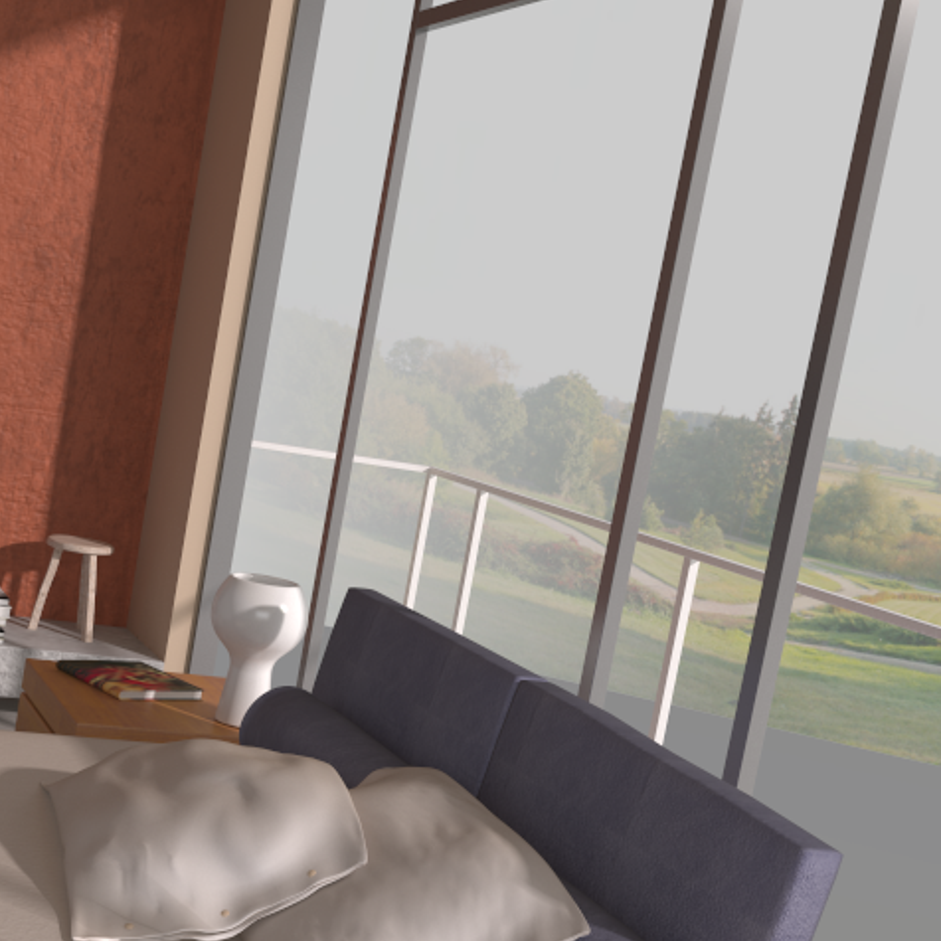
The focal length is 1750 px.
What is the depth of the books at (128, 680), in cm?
427.1
